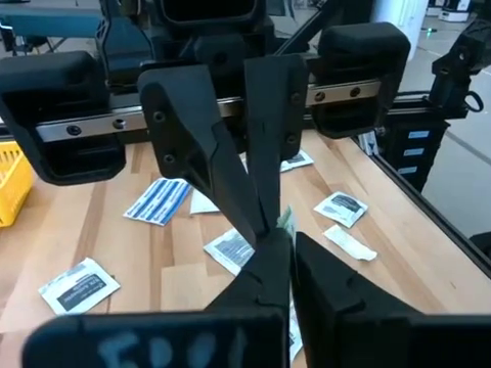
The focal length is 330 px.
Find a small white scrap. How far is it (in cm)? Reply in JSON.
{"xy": [358, 250], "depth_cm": 34.9}
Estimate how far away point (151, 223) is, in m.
0.379
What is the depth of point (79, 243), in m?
0.348
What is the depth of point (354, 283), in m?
0.070
